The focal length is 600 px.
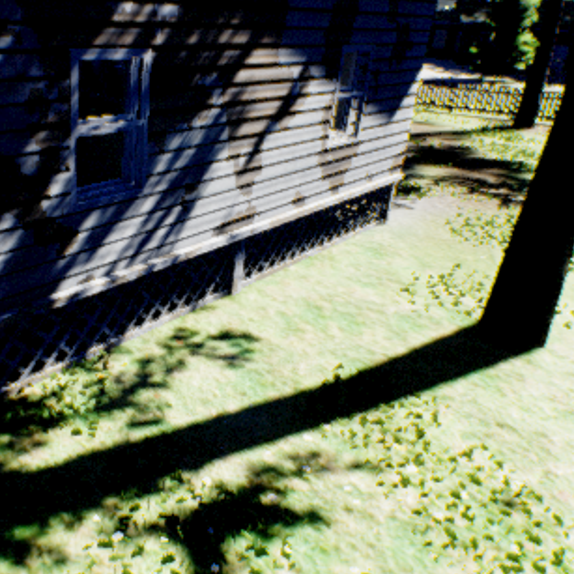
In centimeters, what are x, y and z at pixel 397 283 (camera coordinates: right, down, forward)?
(171, -10, 1022)

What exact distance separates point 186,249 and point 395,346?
121 inches

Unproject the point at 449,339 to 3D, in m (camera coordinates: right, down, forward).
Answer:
(2.14, 0.68, 8.76)

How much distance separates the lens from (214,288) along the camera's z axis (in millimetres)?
9084

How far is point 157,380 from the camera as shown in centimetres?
682

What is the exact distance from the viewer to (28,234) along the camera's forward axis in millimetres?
5516

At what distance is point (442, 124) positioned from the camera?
81.4 ft

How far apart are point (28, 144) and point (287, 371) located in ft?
13.1

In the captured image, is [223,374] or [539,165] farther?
[539,165]

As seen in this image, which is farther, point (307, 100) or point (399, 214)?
point (399, 214)

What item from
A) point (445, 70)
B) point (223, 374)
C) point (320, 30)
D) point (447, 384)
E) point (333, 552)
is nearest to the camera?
point (333, 552)

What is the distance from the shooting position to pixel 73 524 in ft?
16.0

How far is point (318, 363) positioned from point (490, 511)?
251 centimetres

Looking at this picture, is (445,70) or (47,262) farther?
(445,70)

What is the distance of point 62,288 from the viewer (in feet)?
20.1

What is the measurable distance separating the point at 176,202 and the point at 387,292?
4.08 meters

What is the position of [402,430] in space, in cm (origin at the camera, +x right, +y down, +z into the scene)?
(116, 150, 678)

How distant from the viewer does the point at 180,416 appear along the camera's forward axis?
6.34m

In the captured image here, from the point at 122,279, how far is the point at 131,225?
2.09ft

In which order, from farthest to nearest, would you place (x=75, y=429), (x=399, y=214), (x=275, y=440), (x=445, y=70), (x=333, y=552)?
(x=445, y=70) → (x=399, y=214) → (x=275, y=440) → (x=75, y=429) → (x=333, y=552)

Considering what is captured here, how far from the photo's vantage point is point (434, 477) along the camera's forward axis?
616 centimetres

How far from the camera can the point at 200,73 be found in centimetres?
672

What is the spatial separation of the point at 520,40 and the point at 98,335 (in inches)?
1651
